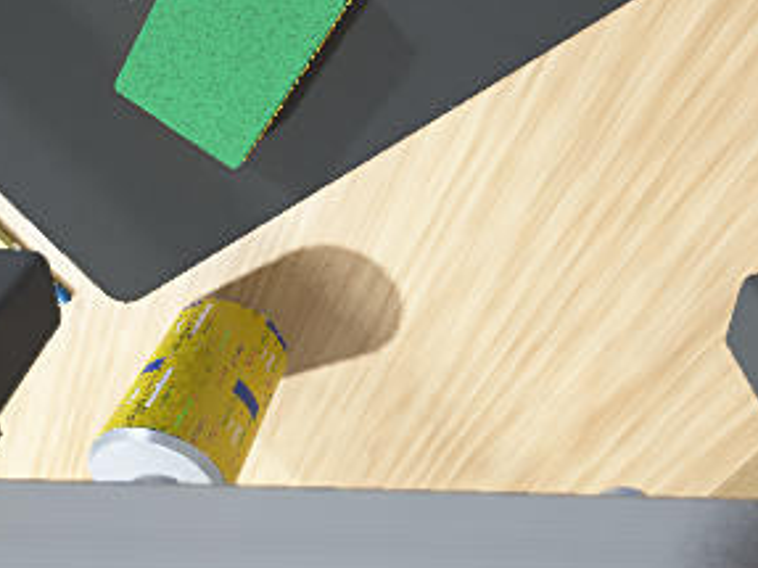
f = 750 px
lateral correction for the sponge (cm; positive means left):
+7.5
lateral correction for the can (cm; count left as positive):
+10.7
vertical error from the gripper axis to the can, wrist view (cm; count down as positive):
+20.3
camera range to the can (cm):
37.9
